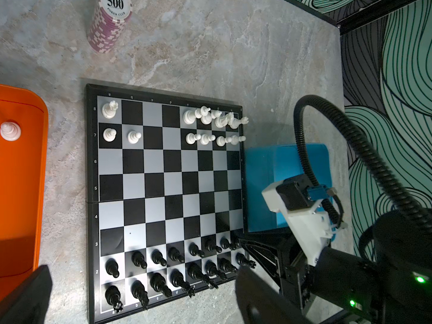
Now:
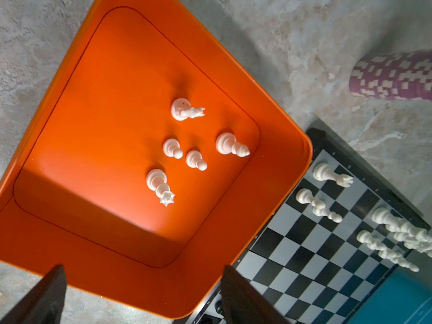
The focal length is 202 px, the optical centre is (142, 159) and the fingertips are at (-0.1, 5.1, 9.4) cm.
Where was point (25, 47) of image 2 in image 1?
out of view
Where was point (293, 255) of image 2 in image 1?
[145, 184]
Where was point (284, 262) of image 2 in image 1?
[142, 194]
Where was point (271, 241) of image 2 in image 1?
[113, 184]
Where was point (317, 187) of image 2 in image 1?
[117, 123]
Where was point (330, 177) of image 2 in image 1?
[122, 111]
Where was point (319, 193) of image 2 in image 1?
[124, 127]
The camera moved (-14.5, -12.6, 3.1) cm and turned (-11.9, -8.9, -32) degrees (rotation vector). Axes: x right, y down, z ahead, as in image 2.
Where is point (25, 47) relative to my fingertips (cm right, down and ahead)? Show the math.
In image 1: out of view, so can't triangulate
Depth by eye ≈ 14.9 cm
Right of the camera ≈ -8.7 cm
Down from the camera ≈ -7.8 cm
From the fingertips = (right, down, depth) - fingertips = (-8.7, -7.8, 14.9) - (-0.1, 5.1, 9.4) = (-8.6, -12.9, 5.5) cm
Would the fingertips close on that exact spot? no
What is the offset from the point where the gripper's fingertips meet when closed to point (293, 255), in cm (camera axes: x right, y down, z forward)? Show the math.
In image 1: (145, 184)
Lens distortion: small
With the camera's turn undone = (145, 184) rotated by (11.9, 8.9, 32) degrees = (173, 150)
Parallax in x = 173 - 293 = -120 px
Pixels from centre = 173 - 142 = 31 px
Depth = (focal length × move right - pixels from centre × move ahead) / parallax = (202 × (-14.5) - 31 × 3.1) / (-120) = (-2929 - 96.1) / (-120) = -3025.1 / (-120) = 25.2 cm
Right of the camera ≈ 18.9 cm
Down from the camera ≈ 11.2 cm
From the fingertips = (right, down, depth) - fingertips = (18.9, 11.2, 25.2) - (-0.1, 5.1, 9.4) = (19.0, 6.1, 15.8) cm
Would the fingertips close on that exact spot? no
